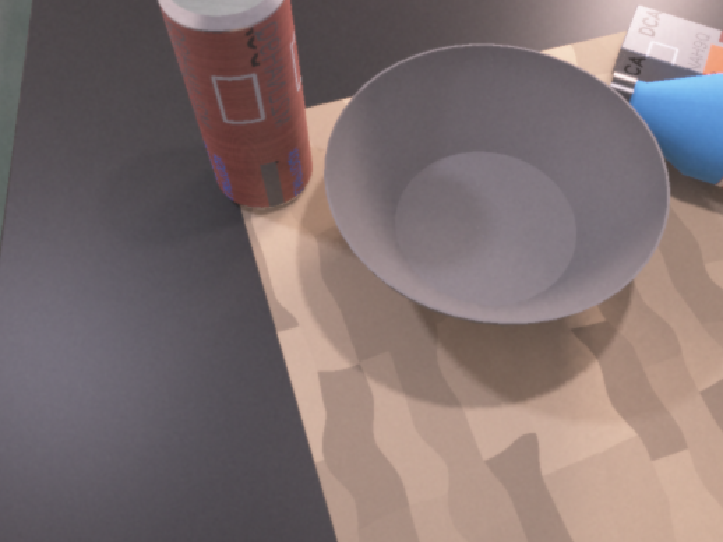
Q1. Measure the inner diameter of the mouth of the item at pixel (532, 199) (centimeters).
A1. 16.4cm

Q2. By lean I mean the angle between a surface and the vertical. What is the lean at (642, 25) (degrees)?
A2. 90°

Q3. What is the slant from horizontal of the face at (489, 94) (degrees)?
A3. 56°

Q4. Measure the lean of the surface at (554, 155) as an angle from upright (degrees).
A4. 39°

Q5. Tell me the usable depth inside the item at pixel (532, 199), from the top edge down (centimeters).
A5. 5.1cm

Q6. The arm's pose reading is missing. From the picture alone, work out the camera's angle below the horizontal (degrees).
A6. 61°

